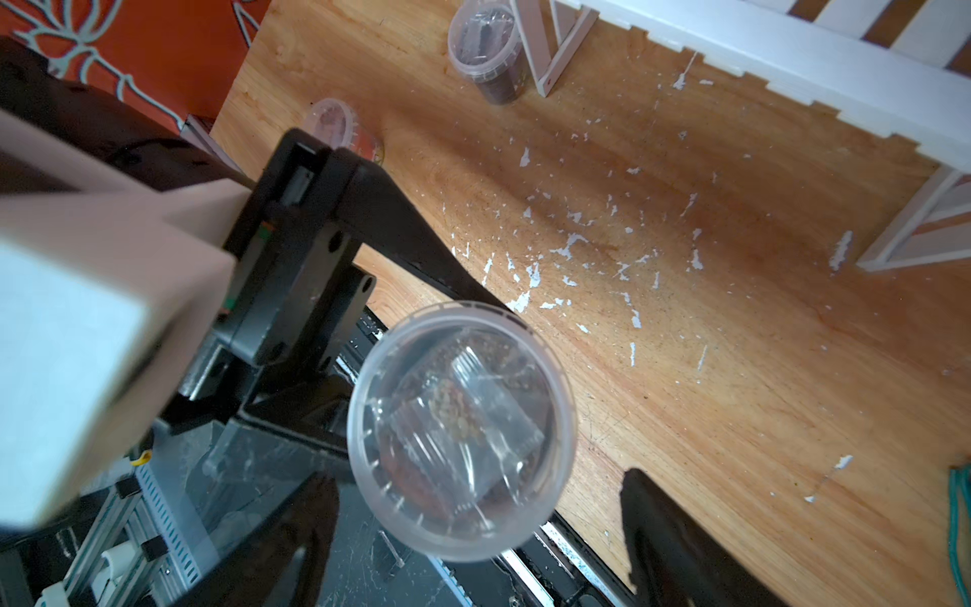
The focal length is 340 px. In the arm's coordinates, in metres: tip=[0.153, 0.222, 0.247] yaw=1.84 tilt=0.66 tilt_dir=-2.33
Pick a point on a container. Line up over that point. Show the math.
Container: at (487, 55)
Spot straight below the gripper: (572, 379)
Error right in the picture ≈ -0.062 m
Error up in the picture ≈ 0.266 m
Picture right, in the arm's axes = (cos(yaw), sin(yaw)) = (cos(1.84), sin(1.84)) = (-0.266, 0.964)
Picture up, in the arm's axes = (-sin(yaw), cos(yaw)) = (-0.964, -0.266)
Move = error right × picture right + error up × picture up = -0.062 × (-0.266, 0.964) + 0.266 × (-0.964, -0.266) = (-0.240, -0.131) m
Target = tip + move = (0.153, 0.222) + (-0.240, -0.131) = (-0.087, 0.091) m
Length of the move = √((-0.240)² + (-0.131)²) = 0.273 m
Already lined up (within 0.02 m)? 0.273 ≥ 0.02, so no
